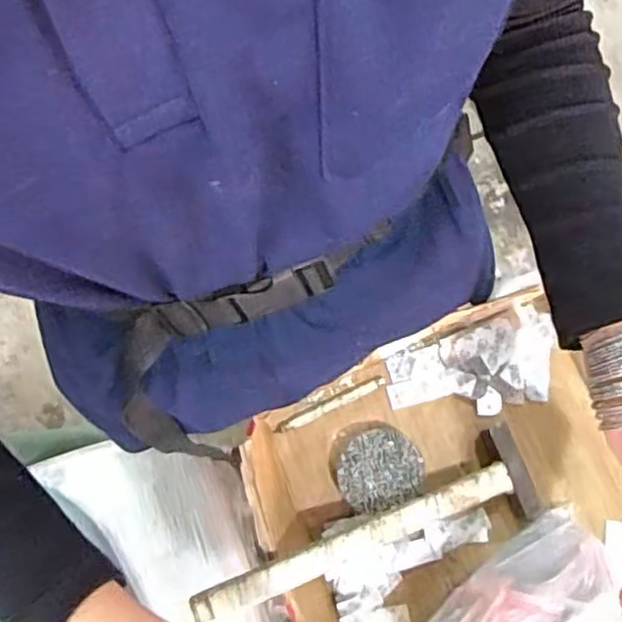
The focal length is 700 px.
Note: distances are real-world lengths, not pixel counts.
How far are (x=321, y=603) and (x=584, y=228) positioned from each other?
0.294m

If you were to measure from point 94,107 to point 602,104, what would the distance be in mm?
257

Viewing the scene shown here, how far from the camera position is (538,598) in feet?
1.241

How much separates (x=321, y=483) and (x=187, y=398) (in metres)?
0.139

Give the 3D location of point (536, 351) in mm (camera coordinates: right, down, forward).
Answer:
(164, 30, 492)

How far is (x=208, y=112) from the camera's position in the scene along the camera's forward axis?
0.668 feet

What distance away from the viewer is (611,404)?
0.306 metres

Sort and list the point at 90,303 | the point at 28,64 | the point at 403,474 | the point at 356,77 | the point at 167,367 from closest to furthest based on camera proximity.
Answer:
the point at 28,64 < the point at 356,77 < the point at 90,303 < the point at 167,367 < the point at 403,474

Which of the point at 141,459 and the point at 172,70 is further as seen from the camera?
the point at 141,459

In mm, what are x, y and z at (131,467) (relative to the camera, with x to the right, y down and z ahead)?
(-169, 151, 680)

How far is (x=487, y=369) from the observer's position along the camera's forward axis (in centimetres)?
49.4

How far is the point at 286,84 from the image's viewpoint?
0.663 feet

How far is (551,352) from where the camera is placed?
492mm

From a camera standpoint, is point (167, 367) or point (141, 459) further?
point (141, 459)

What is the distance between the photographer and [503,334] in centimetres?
49.1

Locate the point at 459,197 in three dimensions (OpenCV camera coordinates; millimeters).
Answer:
(88, -66, 404)

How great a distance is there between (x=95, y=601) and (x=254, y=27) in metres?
0.230

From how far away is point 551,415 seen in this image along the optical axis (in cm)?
48.8

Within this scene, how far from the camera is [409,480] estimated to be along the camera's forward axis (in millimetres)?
473

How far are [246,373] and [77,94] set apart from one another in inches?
8.81

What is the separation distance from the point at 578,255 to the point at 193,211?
198 mm

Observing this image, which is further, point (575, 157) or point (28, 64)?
point (575, 157)

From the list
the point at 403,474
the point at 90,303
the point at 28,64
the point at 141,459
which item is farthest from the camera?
the point at 141,459
